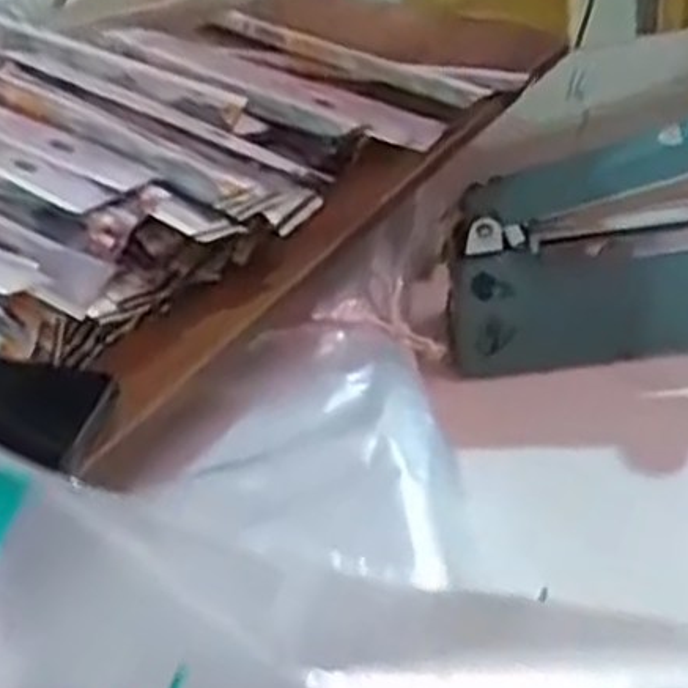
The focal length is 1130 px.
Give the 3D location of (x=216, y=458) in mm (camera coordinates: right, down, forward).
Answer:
(-65, 59, 596)

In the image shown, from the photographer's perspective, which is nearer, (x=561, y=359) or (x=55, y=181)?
(x=55, y=181)

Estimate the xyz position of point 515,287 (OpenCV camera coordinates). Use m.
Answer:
(0.114, -0.038, 0.738)

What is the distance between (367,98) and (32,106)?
0.686 feet

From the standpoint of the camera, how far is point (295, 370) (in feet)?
2.196

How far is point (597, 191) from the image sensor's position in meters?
0.719

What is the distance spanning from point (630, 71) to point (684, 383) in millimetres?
264

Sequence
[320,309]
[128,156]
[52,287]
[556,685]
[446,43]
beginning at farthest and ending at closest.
[446,43] → [320,309] → [128,156] → [52,287] → [556,685]

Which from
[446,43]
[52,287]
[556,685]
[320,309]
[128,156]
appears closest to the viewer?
[556,685]

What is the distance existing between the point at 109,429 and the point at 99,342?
47 mm

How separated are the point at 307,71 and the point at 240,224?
25.3 centimetres

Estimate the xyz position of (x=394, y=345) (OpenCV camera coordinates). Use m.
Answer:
(0.032, 0.001, 0.704)

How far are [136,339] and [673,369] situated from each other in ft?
1.179

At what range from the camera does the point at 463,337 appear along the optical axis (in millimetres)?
759

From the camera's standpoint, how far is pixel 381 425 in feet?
2.000

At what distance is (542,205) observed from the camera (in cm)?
72.7

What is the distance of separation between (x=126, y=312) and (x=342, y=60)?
30.3 cm

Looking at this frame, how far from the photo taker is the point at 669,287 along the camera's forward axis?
0.737 m

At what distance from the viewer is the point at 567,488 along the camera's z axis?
690mm

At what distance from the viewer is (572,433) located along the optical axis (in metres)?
0.711

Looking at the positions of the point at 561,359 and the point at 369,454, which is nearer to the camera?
the point at 369,454

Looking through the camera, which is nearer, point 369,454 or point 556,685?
point 556,685

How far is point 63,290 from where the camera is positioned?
566 millimetres
